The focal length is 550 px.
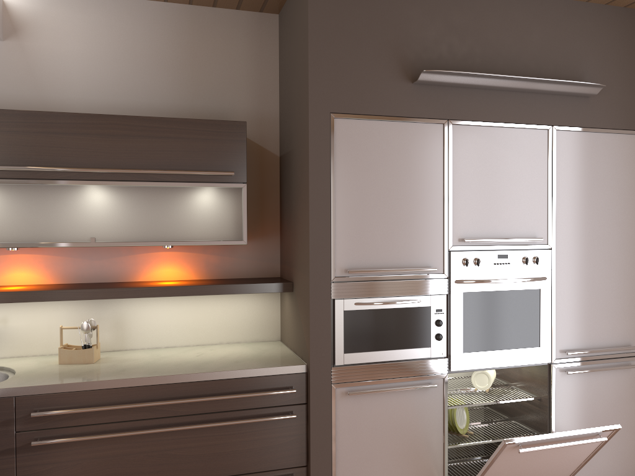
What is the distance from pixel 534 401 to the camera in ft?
9.72

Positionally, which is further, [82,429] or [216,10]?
[216,10]

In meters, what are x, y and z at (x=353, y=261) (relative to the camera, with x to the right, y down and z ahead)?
(0.17, 0.11, 2.53)

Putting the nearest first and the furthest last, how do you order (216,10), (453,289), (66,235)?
(66,235) < (453,289) < (216,10)

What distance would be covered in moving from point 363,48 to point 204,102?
0.91 meters

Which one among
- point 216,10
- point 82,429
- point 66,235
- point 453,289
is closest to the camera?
point 82,429

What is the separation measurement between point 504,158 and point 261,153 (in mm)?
1264

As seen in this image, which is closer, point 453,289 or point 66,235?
point 66,235

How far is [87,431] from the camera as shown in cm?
225

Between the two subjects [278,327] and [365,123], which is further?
[278,327]

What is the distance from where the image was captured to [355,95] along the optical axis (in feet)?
8.24

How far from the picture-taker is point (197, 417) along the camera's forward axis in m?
2.37

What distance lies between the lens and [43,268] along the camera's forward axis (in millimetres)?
2701

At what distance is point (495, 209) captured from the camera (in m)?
2.74

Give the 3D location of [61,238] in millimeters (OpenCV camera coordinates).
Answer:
(-1135, 4, 2440)

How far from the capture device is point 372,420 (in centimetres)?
257

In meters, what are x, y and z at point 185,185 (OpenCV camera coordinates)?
(-0.62, -0.25, 2.58)

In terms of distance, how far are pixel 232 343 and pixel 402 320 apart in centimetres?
95

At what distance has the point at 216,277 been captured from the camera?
2939 millimetres

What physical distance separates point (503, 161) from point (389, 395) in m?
1.28

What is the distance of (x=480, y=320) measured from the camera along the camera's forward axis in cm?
272

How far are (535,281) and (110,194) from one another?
2.11 m

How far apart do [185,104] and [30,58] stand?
0.76 metres
